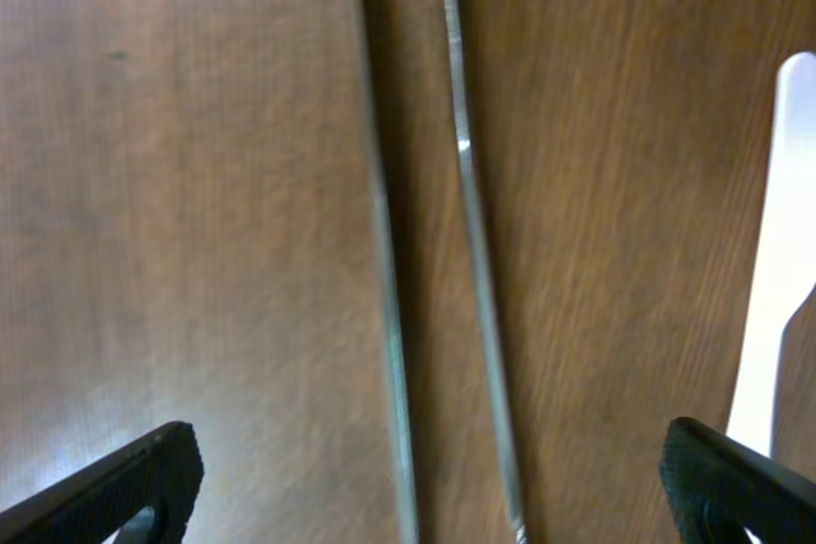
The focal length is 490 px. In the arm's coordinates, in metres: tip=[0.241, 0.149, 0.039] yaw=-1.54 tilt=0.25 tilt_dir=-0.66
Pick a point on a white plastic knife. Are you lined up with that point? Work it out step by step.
White plastic knife: pixel (789, 256)
Where the gripper would land: (402, 343)
Error right in the image ≈ 0.126 m
Error up in the image ≈ 0.023 m
Image right, in the arm's axes = (cos(yaw), sin(yaw)) = (cos(-1.54), sin(-1.54)) = (0.031, -1.000)
Image up, in the arm's axes = (-sin(yaw), cos(yaw)) = (1.000, 0.031)
Move = error right × image right + error up × image up = 0.126 × (0.031, -1.000) + 0.023 × (1.000, 0.031) = (0.027, -0.125) m
Goal = tip + move = (0.241, 0.149) + (0.027, -0.125) = (0.268, 0.024) m
Length of the move = √(0.027² + (-0.125)²) = 0.128 m
Lined up (within 0.02 m)? 0.128 ≥ 0.02, so no
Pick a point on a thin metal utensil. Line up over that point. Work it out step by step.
Thin metal utensil: pixel (460, 111)
Where the gripper would land: (402, 343)
Error right in the image ≈ 0.016 m
Error up in the image ≈ 0.065 m
Image right, in the arm's axes = (cos(yaw), sin(yaw)) = (cos(-1.54), sin(-1.54)) = (0.031, -1.000)
Image up, in the arm's axes = (-sin(yaw), cos(yaw)) = (1.000, 0.031)
Move = error right × image right + error up × image up = 0.016 × (0.031, -1.000) + 0.065 × (1.000, 0.031) = (0.065, -0.014) m
Goal = tip + move = (0.241, 0.149) + (0.065, -0.014) = (0.306, 0.135) m
Length of the move = √(0.065² + (-0.014)²) = 0.066 m
Already lined up (within 0.02 m)? 0.066 ≥ 0.02, so no
